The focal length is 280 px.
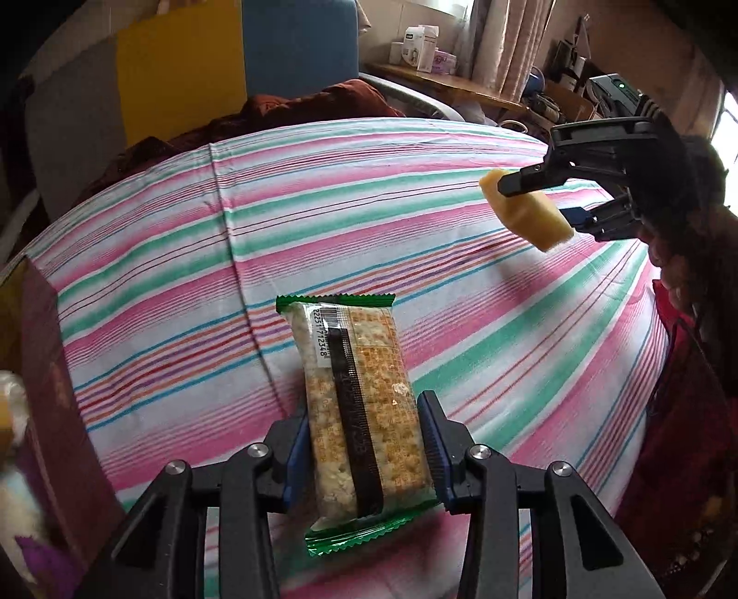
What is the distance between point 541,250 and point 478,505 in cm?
24.7

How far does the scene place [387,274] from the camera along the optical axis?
0.657 feet

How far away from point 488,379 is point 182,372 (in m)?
0.187

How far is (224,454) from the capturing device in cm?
12.2

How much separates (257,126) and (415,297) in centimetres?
62.1

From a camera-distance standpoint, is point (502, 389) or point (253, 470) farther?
point (502, 389)

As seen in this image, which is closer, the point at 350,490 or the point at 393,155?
the point at 350,490

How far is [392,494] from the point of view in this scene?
8.5cm

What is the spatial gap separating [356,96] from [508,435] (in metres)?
0.550

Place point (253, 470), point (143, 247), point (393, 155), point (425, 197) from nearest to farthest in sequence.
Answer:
point (253, 470) → point (143, 247) → point (425, 197) → point (393, 155)

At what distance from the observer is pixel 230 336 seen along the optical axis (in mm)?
158

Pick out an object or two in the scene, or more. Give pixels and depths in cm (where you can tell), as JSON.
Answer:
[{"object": "sponge", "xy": [526, 217], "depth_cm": 20.9}, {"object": "cracker packet", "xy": [355, 406], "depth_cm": 10.1}, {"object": "maroon box", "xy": [56, 415]}, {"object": "rust-brown blanket", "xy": [318, 102], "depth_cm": 41.6}, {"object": "striped cloth", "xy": [415, 240], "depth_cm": 22.7}]

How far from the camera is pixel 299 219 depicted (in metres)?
0.223

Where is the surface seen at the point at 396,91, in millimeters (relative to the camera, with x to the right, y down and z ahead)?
(85, -687, 628)

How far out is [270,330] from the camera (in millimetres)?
164

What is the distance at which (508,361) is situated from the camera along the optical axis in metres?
0.173

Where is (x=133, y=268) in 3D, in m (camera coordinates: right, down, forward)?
(-0.197, -0.046, 0.176)

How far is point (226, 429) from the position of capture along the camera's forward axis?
0.129 m
